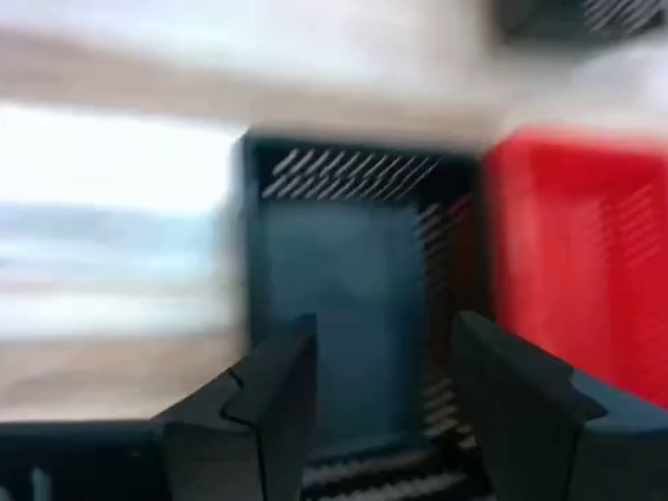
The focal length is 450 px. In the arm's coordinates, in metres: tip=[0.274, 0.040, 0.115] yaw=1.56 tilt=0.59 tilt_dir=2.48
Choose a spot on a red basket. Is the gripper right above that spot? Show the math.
Red basket: pixel (587, 263)
Spot straight below the gripper: (269, 320)
Gap right in the picture ≈ 0.193 m
Gap up in the picture ≈ 0.032 m
Picture right, in the arm's axes = (cos(yaw), sin(yaw)) = (cos(1.56), sin(1.56)) = (0.011, 1.000)
Picture up, in the arm's axes = (-sin(yaw), cos(yaw)) = (-1.000, 0.011)
Move = gap right × picture right + gap up × picture up = 0.193 × (0.011, 1.000) + 0.032 × (-1.000, 0.011) = (-0.030, 0.193) m
Target = tip + move = (0.274, 0.040) + (-0.030, 0.193) = (0.244, 0.233) m
Distance to move = √((-0.030)² + 0.193²) = 0.195 m
Lined up (within 0.02 m)? 0.195 ≥ 0.02, so no
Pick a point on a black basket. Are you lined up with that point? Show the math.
Black basket: pixel (365, 242)
Spot straight below the gripper: (269, 320)
Gap right in the picture ≈ 0.050 m
Gap up in the picture ≈ 0.041 m
Picture right, in the arm's axes = (cos(yaw), sin(yaw)) = (cos(1.56), sin(1.56)) = (0.011, 1.000)
Picture up, in the arm's axes = (-sin(yaw), cos(yaw)) = (-1.000, 0.011)
Move = gap right × picture right + gap up × picture up = 0.050 × (0.011, 1.000) + 0.041 × (-1.000, 0.011) = (-0.040, 0.050) m
Target = tip + move = (0.274, 0.040) + (-0.040, 0.050) = (0.234, 0.090) m
Distance to move = √((-0.040)² + 0.050²) = 0.064 m
Lined up (within 0.02 m)? 0.064 ≥ 0.02, so no
